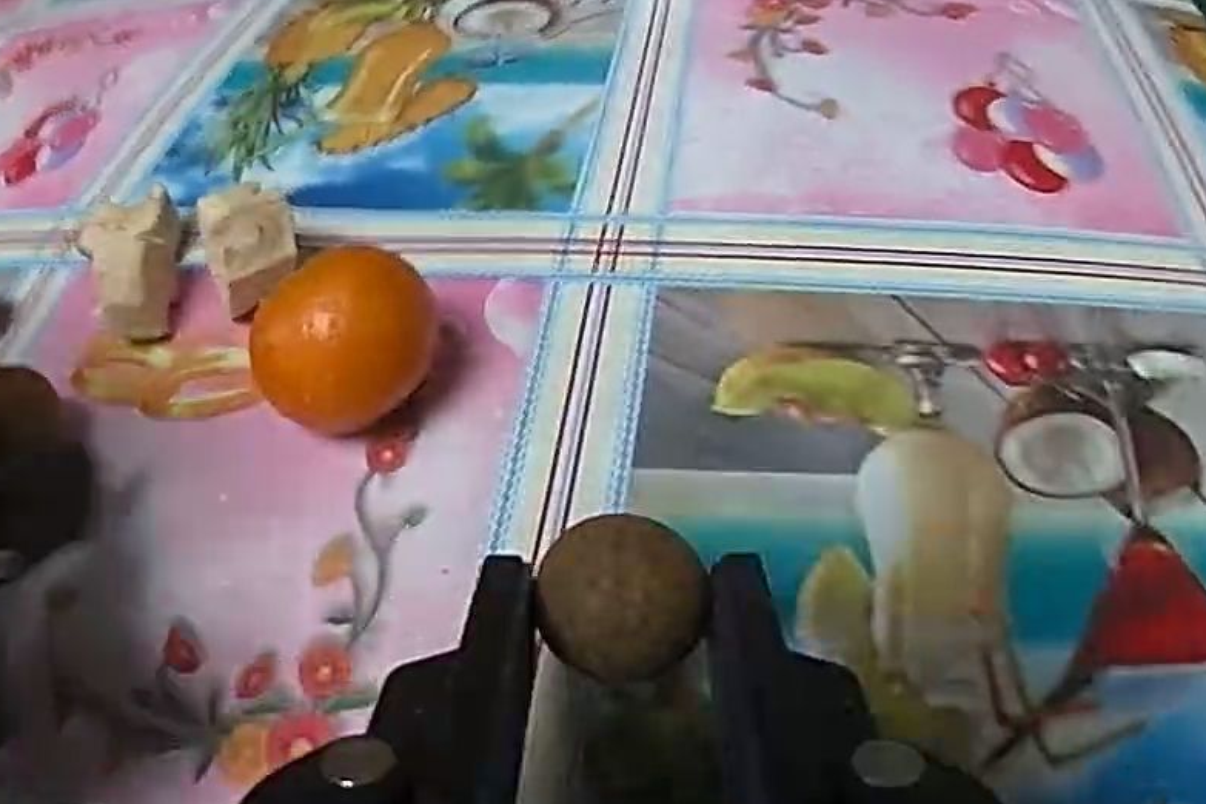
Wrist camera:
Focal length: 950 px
Tell me how wide the orange near x=345, y=330 is.
That'd be about 0.035 m.
